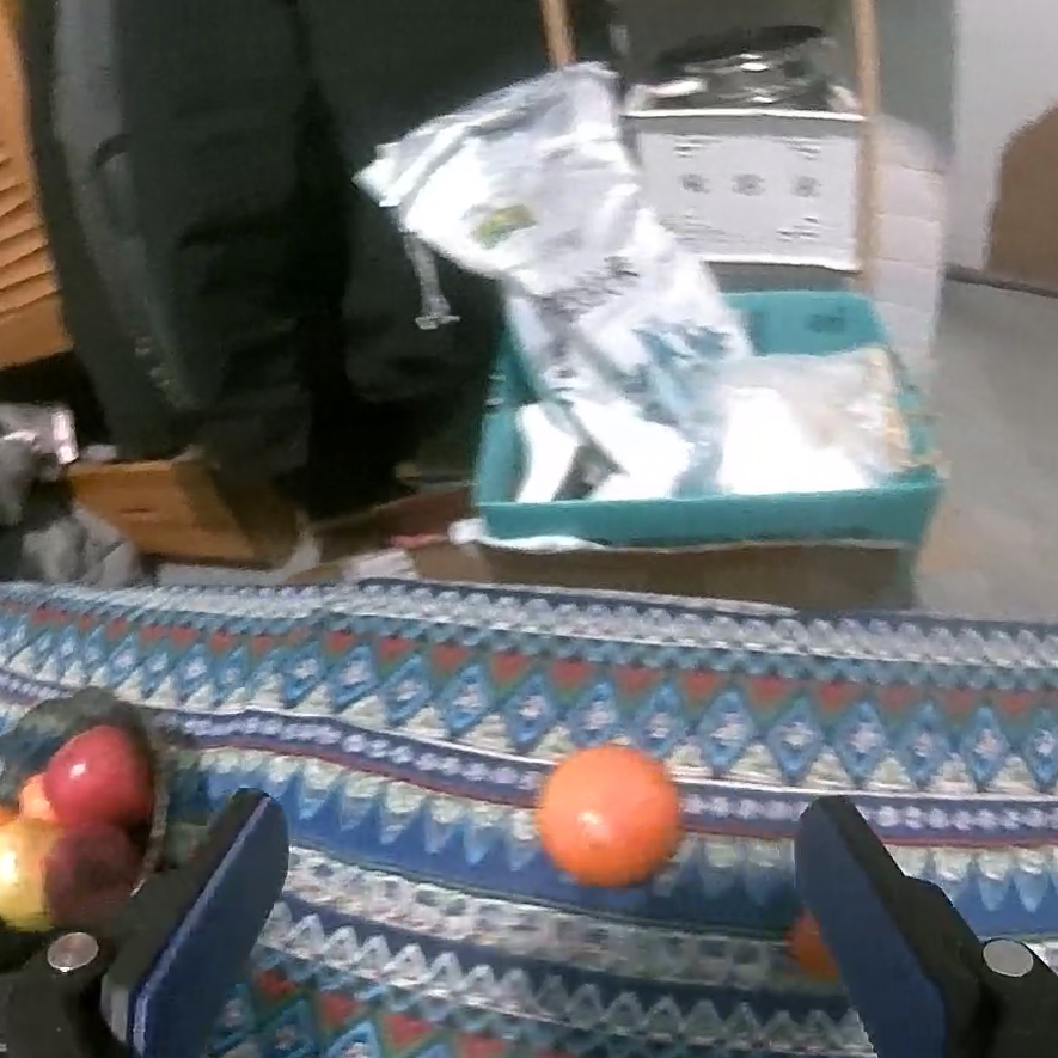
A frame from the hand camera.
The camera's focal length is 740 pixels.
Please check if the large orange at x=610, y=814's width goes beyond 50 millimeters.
yes

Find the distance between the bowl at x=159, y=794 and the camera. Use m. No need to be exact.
0.35 meters, roughly.

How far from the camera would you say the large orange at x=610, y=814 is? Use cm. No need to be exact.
Roughly 32 centimeters.

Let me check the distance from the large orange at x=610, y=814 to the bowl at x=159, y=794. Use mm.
Roughly 235 millimeters.

